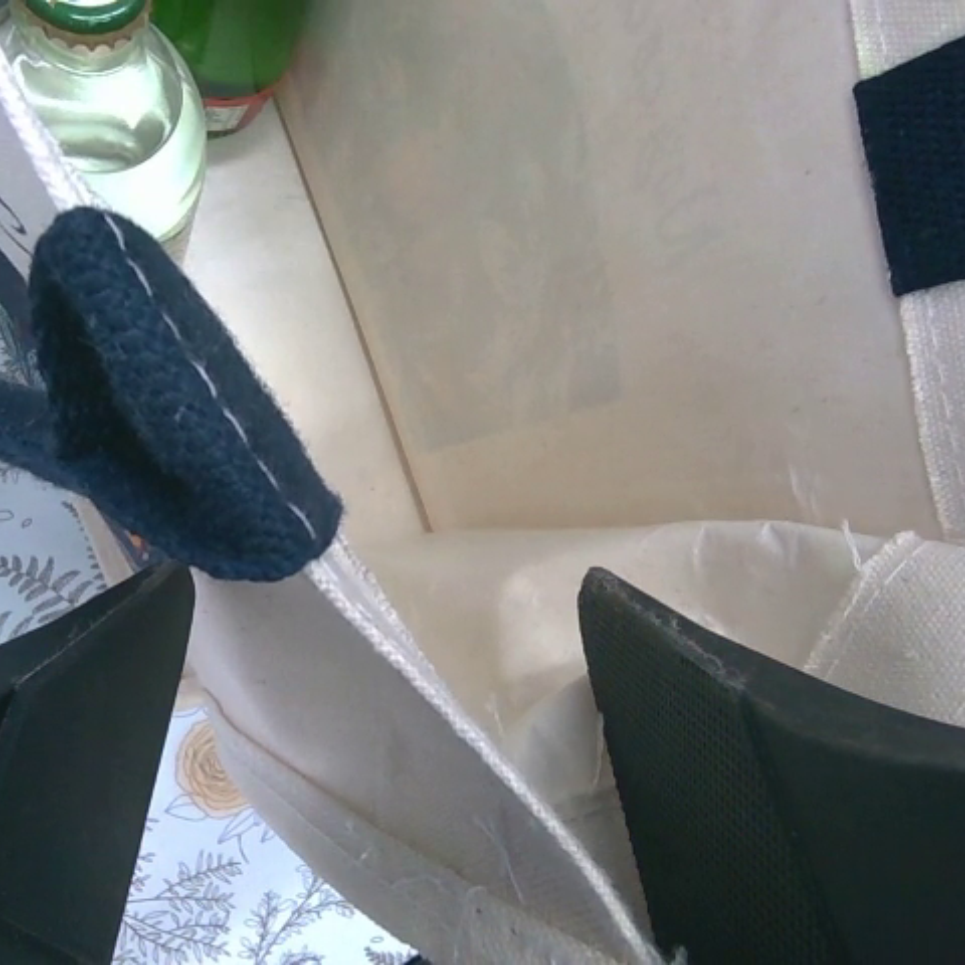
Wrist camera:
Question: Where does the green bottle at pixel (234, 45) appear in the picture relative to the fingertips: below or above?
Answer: above

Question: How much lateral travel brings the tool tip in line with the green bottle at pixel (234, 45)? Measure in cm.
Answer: left 5.2 cm

